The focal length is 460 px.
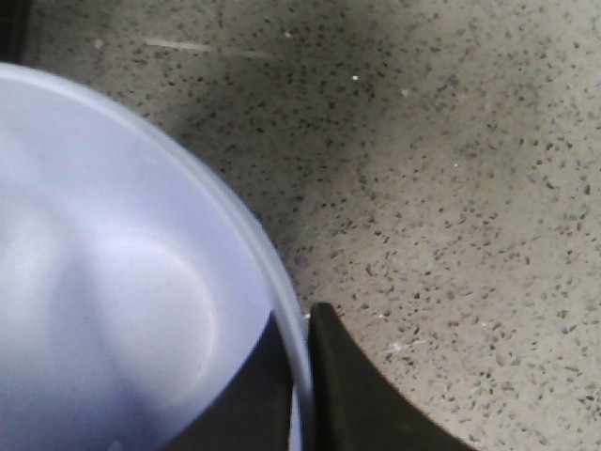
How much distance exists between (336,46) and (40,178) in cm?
11.6

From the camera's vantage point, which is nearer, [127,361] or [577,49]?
[127,361]

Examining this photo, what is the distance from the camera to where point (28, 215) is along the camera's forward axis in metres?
0.142

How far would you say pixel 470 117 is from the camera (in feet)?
0.575

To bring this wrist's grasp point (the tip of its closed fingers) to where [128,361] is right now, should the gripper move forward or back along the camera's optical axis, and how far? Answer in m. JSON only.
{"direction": "forward", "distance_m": 0.030}

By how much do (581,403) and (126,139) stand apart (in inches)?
7.00

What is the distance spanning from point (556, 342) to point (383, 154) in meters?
0.094

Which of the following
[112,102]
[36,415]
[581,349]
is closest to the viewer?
[112,102]

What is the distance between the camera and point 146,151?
120 mm

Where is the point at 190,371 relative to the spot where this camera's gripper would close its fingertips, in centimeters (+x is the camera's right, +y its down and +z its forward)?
(-3.7, 1.7, 2.8)

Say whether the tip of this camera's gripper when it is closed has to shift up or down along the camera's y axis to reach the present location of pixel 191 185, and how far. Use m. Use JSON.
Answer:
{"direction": "up", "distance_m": 0.040}

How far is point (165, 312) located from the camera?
0.146 meters

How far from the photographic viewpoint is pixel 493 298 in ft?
0.568

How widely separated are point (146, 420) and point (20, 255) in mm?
65

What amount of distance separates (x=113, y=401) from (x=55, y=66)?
0.466 ft

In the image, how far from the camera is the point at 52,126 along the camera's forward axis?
0.394ft

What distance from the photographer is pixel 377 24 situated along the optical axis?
18.1 cm

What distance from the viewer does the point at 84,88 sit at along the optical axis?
11.2cm

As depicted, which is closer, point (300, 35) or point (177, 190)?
point (177, 190)

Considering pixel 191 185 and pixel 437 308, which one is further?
pixel 437 308

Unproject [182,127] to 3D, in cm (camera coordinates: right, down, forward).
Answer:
(-5.0, -3.7, 19.0)

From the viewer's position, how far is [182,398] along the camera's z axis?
146 mm

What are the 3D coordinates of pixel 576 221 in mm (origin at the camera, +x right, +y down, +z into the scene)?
(99, 2, 169)

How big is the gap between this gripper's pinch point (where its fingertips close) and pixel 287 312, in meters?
0.014

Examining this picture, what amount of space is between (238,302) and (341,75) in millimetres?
100

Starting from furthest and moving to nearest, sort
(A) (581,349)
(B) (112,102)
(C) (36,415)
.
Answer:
(A) (581,349) > (C) (36,415) > (B) (112,102)

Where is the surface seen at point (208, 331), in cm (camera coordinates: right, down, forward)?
(-3.0, 3.6, 14.4)
